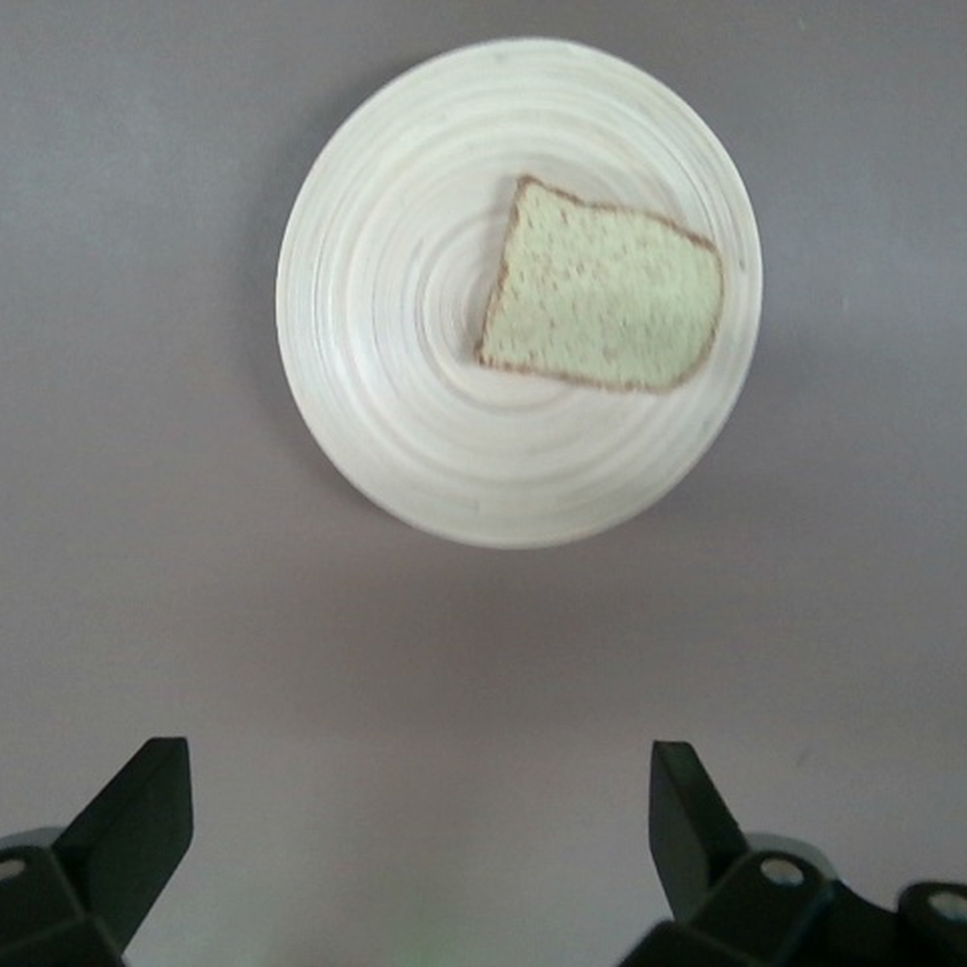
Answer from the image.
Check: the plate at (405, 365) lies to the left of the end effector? Yes
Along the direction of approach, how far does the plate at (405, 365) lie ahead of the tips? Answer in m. 0.349 m
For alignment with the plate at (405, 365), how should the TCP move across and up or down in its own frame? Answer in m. Left: 0.031 m / up: 0.113 m
